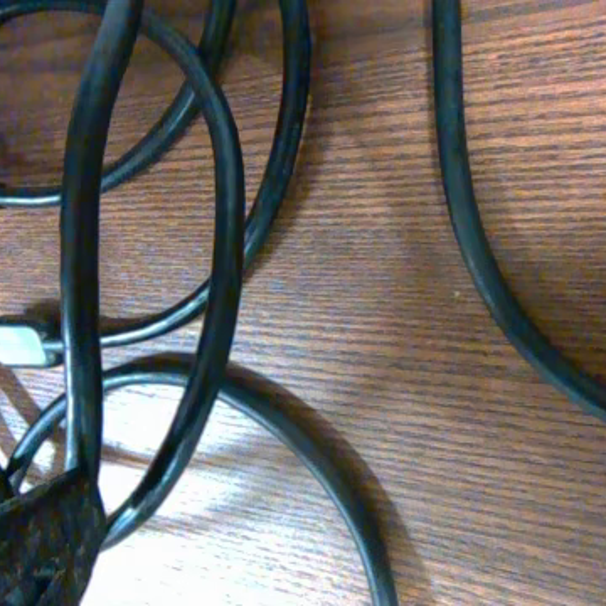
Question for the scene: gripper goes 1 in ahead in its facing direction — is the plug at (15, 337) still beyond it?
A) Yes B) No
A
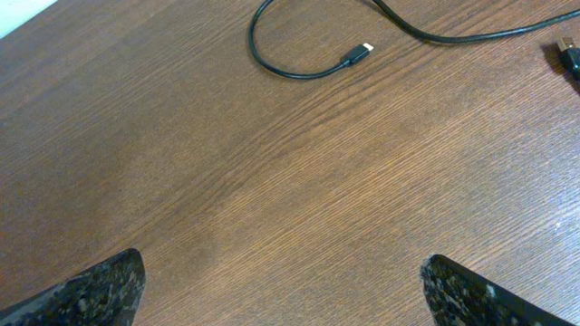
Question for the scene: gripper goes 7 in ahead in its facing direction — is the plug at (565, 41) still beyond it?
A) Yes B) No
A
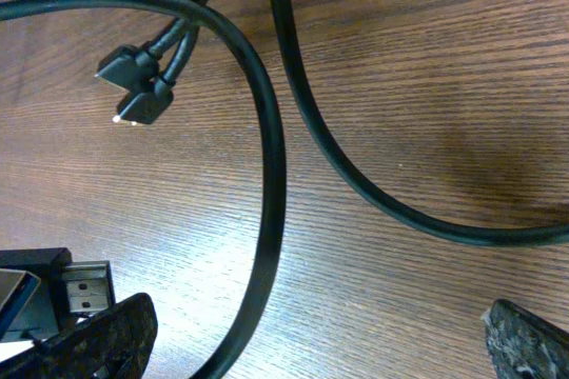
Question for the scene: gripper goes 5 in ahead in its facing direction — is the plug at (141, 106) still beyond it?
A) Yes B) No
B
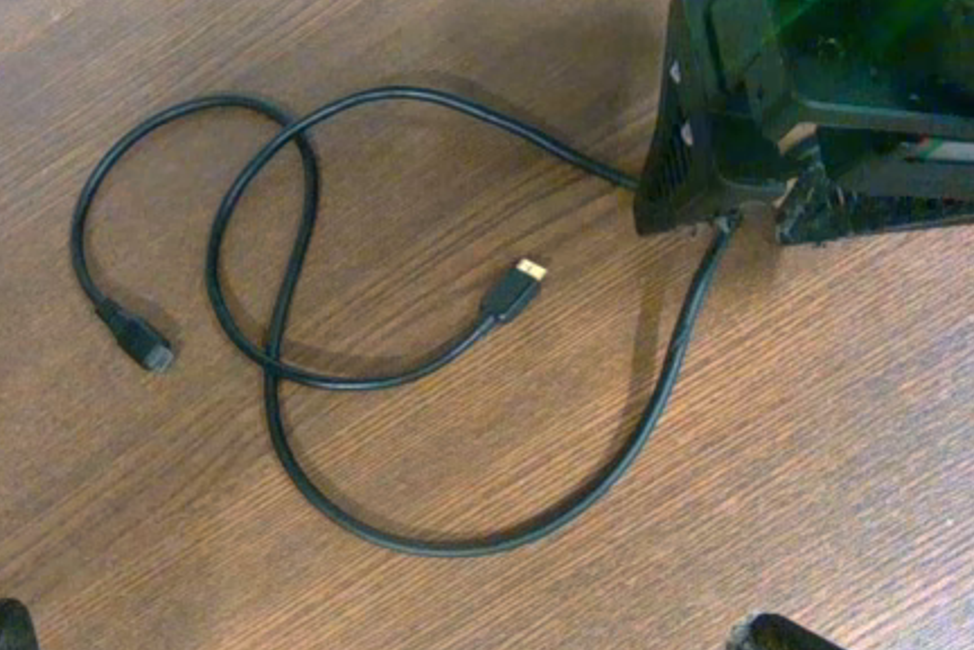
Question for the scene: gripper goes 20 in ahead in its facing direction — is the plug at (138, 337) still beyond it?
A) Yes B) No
B
